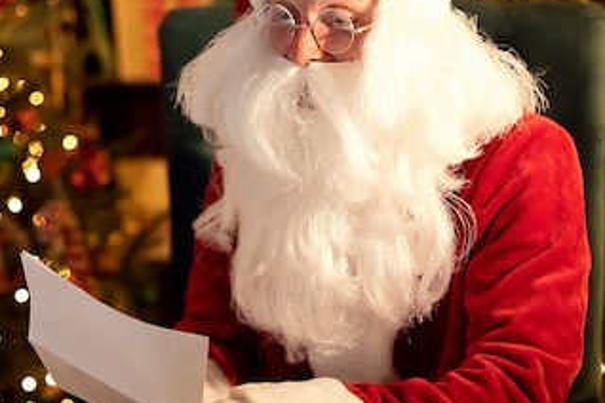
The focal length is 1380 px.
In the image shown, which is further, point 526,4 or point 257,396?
point 526,4

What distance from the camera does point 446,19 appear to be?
1890 mm

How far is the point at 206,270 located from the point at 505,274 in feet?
1.52

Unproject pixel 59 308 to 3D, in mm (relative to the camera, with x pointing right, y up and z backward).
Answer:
(-278, -123, -1569)

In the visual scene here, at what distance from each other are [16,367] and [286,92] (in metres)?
1.57

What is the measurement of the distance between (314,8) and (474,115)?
25 cm

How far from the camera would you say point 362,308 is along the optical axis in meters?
1.82

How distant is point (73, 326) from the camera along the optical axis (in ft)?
5.14

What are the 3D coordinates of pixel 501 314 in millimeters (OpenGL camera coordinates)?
(241, -138, -1697)

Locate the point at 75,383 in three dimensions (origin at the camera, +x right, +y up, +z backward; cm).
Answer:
(-27, -22, -165)

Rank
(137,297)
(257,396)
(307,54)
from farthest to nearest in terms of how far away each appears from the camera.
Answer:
(137,297), (307,54), (257,396)

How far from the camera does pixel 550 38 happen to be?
6.67 feet

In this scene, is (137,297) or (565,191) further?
(137,297)

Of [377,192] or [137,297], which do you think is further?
[137,297]

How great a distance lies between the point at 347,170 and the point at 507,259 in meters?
0.23

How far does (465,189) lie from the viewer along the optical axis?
71.8 inches

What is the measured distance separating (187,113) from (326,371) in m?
0.43

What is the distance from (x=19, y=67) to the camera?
3260 mm

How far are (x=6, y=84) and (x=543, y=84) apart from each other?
1.59m

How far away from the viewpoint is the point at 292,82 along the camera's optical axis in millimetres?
1824

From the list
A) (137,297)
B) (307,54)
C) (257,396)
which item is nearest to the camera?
(257,396)

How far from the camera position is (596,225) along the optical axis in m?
2.06

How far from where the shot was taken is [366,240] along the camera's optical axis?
180 centimetres
